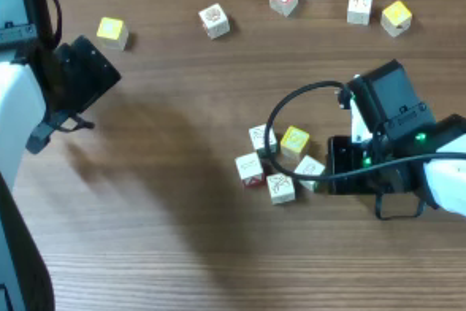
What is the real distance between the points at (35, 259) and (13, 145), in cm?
11.0
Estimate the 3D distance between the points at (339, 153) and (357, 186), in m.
0.043
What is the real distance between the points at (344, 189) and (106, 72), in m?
0.317
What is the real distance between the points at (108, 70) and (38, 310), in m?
0.418
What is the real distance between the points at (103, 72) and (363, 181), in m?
0.336
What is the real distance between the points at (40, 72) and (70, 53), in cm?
17.8
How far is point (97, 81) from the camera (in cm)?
84.1
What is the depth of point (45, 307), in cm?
53.2
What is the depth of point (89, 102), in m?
0.847
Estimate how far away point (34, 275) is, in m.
0.522
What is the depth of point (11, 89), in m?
0.608
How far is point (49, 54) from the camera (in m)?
0.688
